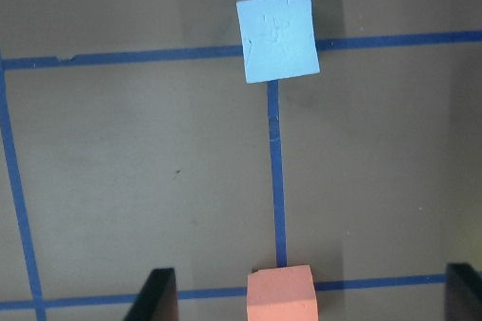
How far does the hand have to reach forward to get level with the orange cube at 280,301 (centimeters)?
22 centimeters.
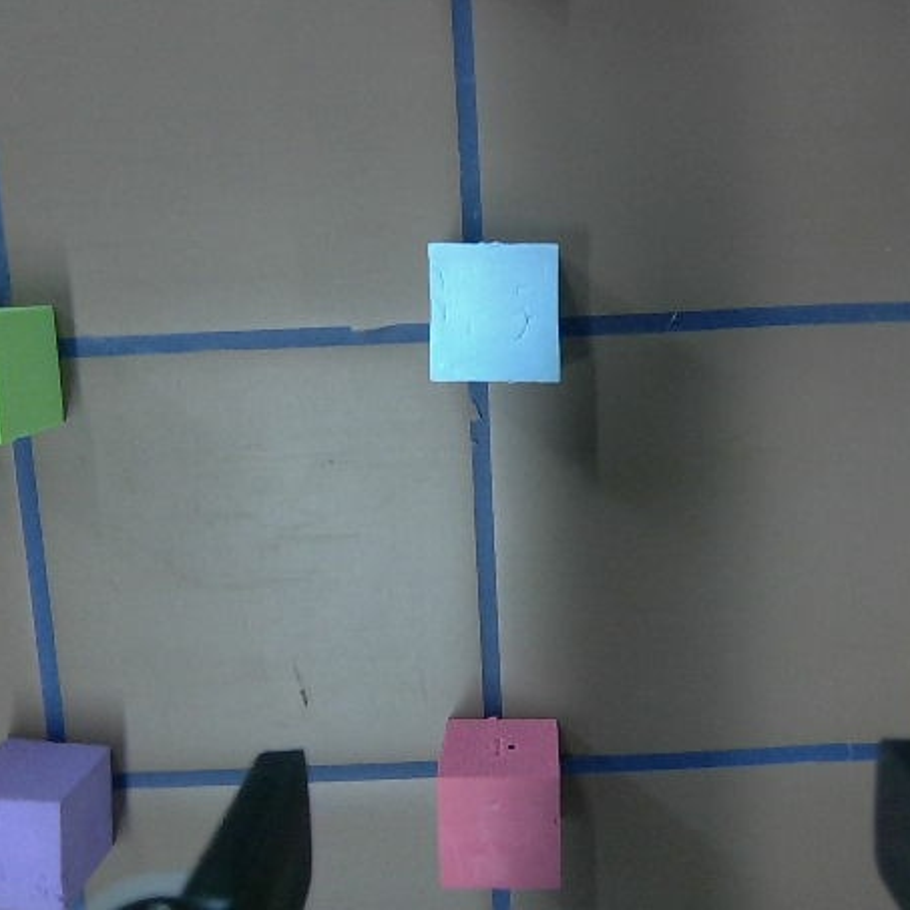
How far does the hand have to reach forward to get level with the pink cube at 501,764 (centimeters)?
30 centimeters.
